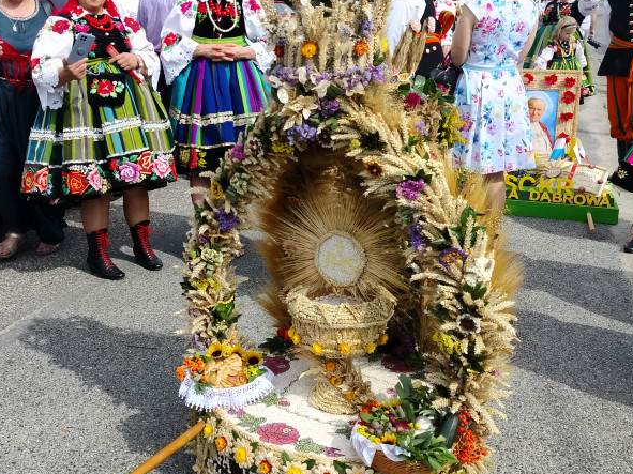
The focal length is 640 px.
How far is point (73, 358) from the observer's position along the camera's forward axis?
3374mm

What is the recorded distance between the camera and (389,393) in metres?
2.49

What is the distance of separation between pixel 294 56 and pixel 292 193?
22.6 inches

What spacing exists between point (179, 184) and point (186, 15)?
9.34ft

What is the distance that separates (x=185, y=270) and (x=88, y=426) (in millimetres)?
956

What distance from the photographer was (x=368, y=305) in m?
2.38

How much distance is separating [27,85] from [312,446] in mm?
3424

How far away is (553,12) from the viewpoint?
8.19m

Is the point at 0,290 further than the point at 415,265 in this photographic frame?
Yes

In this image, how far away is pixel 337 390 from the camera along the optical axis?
243 cm

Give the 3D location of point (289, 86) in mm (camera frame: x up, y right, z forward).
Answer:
(499, -91, 2093)

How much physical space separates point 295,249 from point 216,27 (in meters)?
2.50

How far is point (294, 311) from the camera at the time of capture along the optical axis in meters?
2.43

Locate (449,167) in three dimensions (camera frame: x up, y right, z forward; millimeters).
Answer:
(241, 450, 2229)

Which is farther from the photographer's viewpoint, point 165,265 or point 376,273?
point 165,265

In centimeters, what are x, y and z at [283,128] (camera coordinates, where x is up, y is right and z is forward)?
(36, -11, 212)

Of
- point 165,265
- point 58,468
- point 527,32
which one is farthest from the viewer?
point 165,265

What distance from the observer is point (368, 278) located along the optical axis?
2.40 m

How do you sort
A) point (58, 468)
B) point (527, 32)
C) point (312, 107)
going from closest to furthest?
point (312, 107)
point (58, 468)
point (527, 32)

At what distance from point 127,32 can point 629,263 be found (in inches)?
156

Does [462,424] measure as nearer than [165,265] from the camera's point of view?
Yes

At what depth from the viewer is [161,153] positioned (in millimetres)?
4330

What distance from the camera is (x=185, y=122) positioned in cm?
457
